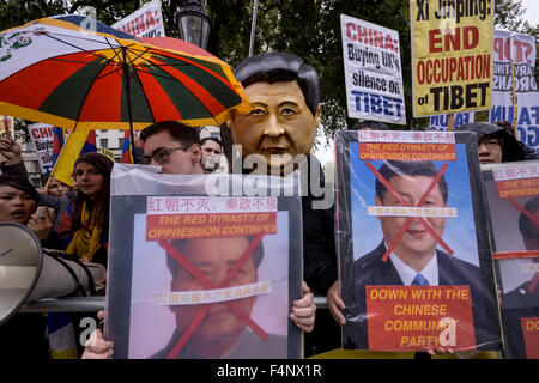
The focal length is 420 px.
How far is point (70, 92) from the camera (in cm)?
201.2
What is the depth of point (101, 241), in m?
1.917
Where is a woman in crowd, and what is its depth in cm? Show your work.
Location: (89, 210)
Opposite edges: (84, 259), (95, 153)
Size in pixels = √((95 - 84)² + (259 - 153)²) = 107 px
Actual size ≈ 52.0 cm
Distance = focal length · actual size / size in pixels = 420 · 52.0 / 107 = 204.1 cm
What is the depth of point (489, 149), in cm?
216.7
